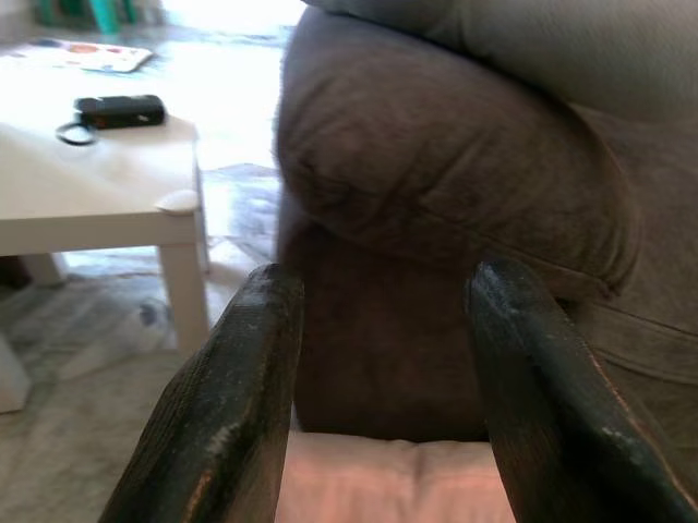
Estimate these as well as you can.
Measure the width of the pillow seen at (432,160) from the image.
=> 4.6 inches.
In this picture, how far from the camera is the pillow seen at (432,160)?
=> 9.0 inches.
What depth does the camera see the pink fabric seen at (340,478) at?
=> 13.0 inches.
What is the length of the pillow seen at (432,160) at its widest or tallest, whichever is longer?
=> 9.1 inches.
